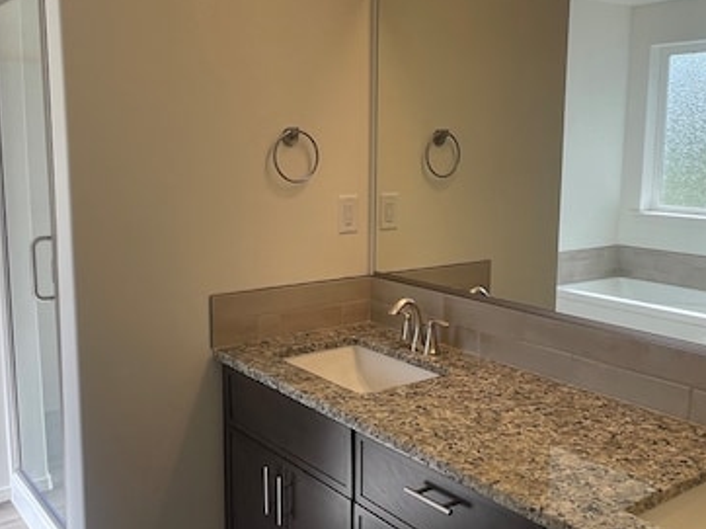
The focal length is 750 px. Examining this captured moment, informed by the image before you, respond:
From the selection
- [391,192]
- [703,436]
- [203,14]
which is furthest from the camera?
[391,192]

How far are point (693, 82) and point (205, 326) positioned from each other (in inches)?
54.9

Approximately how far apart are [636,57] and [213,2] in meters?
1.10

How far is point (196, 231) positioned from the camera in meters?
2.07

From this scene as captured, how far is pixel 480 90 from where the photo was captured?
7.19 feet

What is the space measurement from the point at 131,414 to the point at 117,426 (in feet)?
0.15

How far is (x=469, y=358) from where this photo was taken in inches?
82.9

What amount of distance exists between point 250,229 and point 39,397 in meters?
1.29

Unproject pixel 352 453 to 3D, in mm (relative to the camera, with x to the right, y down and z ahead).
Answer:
(-2, 425, 1701)

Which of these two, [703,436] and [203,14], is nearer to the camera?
[703,436]

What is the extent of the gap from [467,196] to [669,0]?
797 mm

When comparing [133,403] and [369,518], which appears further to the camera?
[133,403]

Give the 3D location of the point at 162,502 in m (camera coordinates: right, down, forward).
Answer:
(-0.54, 0.67, 2.13)

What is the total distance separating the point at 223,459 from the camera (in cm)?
222

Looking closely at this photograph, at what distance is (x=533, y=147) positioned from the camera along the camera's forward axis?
6.80ft

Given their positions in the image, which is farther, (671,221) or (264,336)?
(264,336)

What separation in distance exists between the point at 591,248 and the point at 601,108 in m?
0.35

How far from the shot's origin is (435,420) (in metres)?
1.62

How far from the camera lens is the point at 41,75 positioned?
2410 millimetres

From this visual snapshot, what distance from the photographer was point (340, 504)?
5.77 ft

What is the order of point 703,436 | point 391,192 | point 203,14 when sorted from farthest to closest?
1. point 391,192
2. point 203,14
3. point 703,436

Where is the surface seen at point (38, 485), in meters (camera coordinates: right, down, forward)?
(-1.22, 0.85, 2.92)

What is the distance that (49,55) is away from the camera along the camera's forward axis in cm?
187
